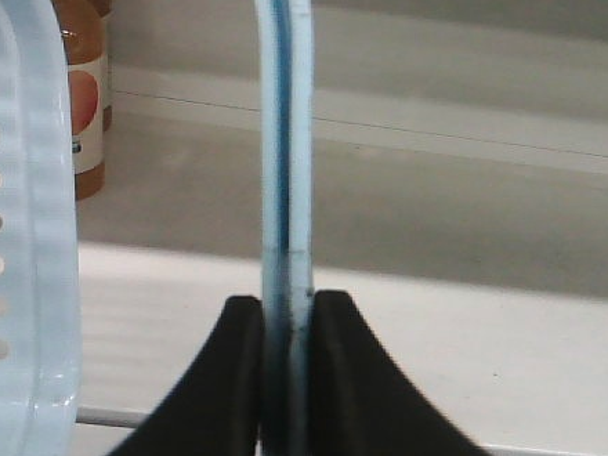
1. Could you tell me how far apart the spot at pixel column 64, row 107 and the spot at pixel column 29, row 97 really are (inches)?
0.5 inches
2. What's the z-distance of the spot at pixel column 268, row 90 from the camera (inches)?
4.4 inches
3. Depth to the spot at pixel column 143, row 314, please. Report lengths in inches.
15.3 inches
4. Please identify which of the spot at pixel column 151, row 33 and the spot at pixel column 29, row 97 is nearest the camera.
The spot at pixel column 29, row 97
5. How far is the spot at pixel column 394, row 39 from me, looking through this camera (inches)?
24.6 inches
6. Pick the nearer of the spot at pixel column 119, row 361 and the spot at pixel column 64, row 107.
The spot at pixel column 64, row 107
